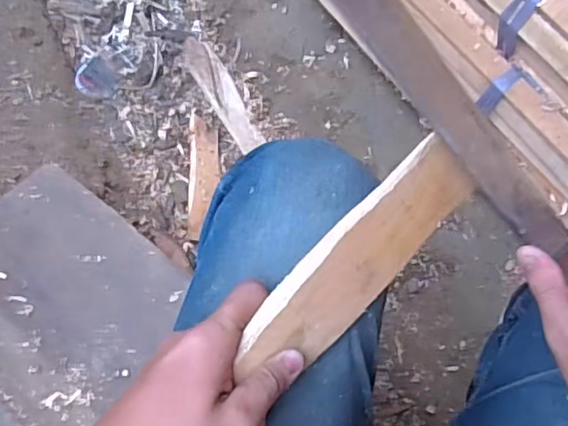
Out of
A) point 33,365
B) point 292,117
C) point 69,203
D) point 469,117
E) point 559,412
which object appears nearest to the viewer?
point 469,117

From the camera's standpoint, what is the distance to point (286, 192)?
359 millimetres

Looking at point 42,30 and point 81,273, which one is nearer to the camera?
point 81,273

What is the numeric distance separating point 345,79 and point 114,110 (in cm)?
45.1

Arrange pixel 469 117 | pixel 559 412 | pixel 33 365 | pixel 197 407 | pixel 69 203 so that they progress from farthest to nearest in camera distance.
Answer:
pixel 69 203
pixel 33 365
pixel 559 412
pixel 469 117
pixel 197 407

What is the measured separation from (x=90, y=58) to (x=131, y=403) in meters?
0.99

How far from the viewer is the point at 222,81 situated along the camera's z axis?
112.6cm

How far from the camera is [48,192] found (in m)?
0.87

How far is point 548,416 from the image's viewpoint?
16.12 inches

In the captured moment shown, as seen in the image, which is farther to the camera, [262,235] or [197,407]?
[262,235]

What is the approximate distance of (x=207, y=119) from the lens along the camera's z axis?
3.657 feet

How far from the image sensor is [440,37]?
80.9cm

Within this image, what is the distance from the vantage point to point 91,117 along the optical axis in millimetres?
1103

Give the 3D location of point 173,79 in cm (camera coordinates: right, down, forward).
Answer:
(-22.0, -26.4, 115.7)

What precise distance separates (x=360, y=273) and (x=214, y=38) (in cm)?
92.8

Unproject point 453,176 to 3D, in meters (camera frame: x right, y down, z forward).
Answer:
(0.103, -0.022, 0.352)

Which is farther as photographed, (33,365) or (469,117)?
(33,365)

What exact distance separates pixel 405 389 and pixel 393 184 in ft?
2.24

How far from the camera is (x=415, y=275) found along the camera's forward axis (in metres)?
0.95

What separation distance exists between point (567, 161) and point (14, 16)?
101.2 cm

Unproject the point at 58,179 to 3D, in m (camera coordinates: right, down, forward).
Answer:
(-0.339, -0.051, 0.876)

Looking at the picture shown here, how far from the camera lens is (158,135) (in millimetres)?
1108

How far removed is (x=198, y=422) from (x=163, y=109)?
927mm
